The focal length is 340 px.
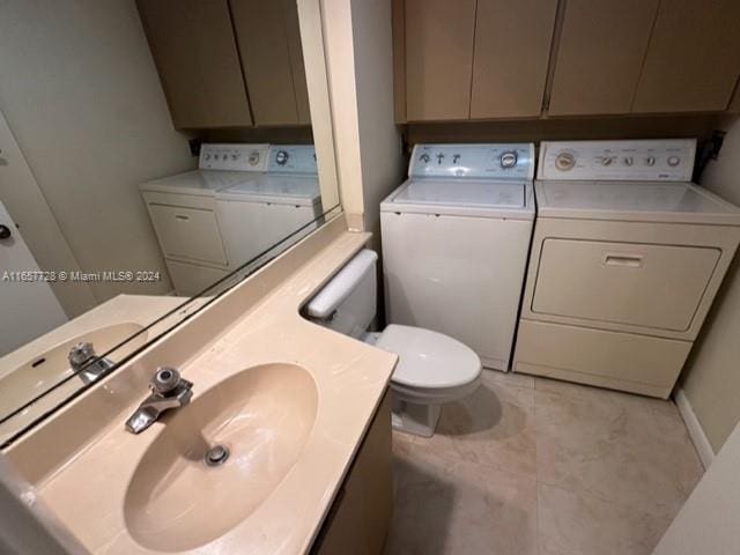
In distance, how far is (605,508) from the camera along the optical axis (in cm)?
133

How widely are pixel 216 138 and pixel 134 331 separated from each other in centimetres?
83

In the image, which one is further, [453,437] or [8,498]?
[453,437]

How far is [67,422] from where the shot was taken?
26.4 inches

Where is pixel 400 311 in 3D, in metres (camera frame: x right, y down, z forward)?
(0.18, 0.20, 1.96)

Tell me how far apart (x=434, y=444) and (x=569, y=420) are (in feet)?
2.26

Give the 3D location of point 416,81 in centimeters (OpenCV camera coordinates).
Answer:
(24, -101, 176)

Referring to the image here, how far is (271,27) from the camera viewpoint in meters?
1.41

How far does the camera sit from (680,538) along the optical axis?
0.84 m

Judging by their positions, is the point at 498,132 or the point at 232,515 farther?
the point at 498,132

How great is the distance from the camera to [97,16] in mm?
834

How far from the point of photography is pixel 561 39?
4.97 ft

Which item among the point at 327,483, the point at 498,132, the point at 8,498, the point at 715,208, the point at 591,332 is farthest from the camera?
the point at 498,132

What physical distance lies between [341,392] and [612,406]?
5.39 feet

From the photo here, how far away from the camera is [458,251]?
1.66m

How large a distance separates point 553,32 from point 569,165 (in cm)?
63

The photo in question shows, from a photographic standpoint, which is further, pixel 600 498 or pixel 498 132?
pixel 498 132

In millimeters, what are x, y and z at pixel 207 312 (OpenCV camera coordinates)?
(-460, 100, 970)

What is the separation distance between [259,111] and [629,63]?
1.63 meters

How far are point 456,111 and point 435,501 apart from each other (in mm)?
1813

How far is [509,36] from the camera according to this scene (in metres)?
1.56

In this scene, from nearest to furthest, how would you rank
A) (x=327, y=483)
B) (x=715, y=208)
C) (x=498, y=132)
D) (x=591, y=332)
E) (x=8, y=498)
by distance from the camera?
(x=8, y=498) < (x=327, y=483) < (x=715, y=208) < (x=591, y=332) < (x=498, y=132)

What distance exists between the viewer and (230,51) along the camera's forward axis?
139cm
